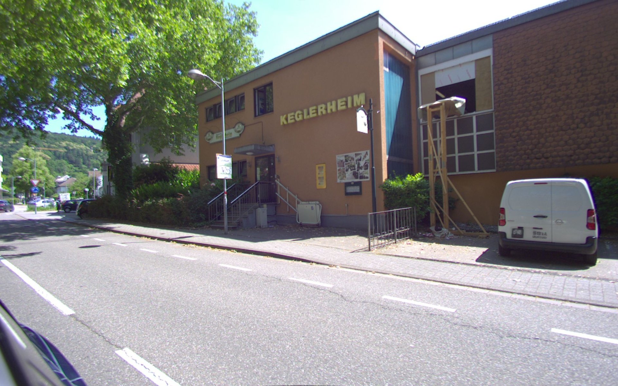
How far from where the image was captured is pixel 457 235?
36.0 feet

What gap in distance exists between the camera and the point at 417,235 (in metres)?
10.7

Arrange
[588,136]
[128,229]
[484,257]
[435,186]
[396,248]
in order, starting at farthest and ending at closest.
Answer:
[128,229] > [435,186] > [588,136] > [396,248] > [484,257]

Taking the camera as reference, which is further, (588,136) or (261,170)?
(261,170)

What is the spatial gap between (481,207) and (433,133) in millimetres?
3480

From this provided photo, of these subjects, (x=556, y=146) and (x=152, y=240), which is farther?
(x=152, y=240)

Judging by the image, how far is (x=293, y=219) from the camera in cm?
1424

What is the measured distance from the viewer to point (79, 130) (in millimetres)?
21391

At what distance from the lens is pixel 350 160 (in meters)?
12.3

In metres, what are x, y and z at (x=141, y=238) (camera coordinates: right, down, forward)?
(-6.51, 1.80, 12.82)

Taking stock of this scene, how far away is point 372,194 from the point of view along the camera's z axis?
1166 centimetres

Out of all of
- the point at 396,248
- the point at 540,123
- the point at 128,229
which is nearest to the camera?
the point at 396,248

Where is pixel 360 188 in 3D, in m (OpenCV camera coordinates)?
(2.10, -0.12, 11.89)

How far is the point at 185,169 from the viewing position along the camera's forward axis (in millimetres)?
29054

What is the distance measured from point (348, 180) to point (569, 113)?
7391mm

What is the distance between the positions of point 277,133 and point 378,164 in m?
5.46

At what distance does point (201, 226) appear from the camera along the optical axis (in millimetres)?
14105

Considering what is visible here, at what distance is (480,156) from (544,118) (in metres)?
2.30

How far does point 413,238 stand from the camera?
34.4 feet

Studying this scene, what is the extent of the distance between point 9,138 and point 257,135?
18.0 metres

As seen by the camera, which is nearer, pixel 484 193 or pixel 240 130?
pixel 484 193

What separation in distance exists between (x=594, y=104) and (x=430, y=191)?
5.38 metres

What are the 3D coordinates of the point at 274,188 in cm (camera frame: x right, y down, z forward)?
(-138, -13, 1489)
